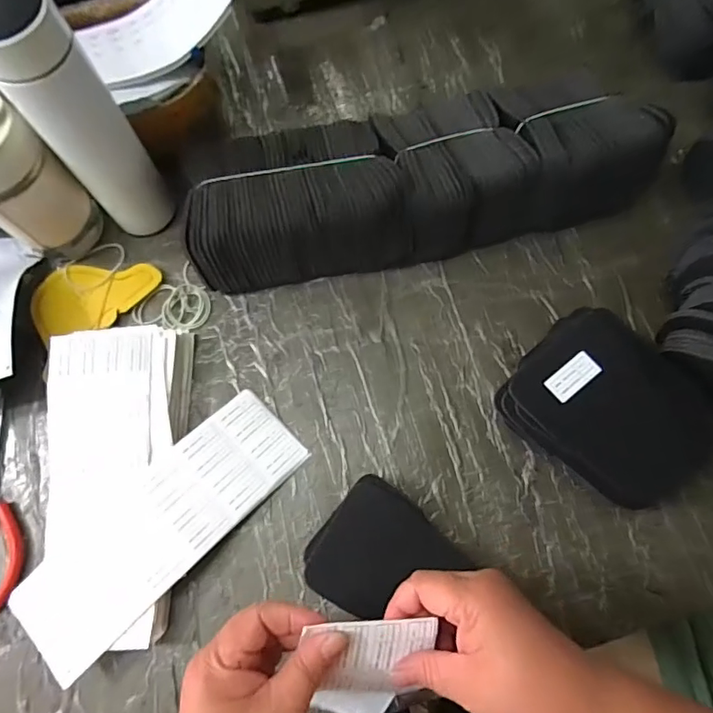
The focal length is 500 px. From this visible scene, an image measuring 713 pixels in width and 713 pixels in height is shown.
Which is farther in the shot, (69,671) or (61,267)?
(61,267)

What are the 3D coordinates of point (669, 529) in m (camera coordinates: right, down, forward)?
(0.265, 0.147, 0.420)

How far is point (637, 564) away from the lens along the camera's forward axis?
0.413 m

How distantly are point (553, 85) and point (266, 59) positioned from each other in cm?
32.5

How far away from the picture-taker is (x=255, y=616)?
0.934 feet

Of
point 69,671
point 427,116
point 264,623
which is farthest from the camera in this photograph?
point 427,116

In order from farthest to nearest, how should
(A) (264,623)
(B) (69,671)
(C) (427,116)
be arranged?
1. (C) (427,116)
2. (B) (69,671)
3. (A) (264,623)

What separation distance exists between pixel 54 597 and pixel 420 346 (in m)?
0.374

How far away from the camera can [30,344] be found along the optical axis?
48.3 cm

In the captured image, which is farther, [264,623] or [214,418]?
[214,418]

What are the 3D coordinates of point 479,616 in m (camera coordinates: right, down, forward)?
(0.069, 0.145, 0.278)

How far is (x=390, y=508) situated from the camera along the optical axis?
393mm

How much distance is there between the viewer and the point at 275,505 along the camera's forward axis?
0.441 meters

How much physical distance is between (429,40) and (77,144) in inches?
15.92

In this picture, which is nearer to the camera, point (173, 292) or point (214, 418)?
point (214, 418)

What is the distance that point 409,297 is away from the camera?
494mm

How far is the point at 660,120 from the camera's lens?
421 mm

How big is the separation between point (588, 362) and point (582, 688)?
220 mm

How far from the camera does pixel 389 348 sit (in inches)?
18.86

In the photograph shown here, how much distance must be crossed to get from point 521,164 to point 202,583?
447 mm

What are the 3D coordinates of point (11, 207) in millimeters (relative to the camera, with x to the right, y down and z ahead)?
(-293, -127, 423)

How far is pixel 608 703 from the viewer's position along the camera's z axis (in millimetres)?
262

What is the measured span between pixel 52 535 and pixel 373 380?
0.302 m
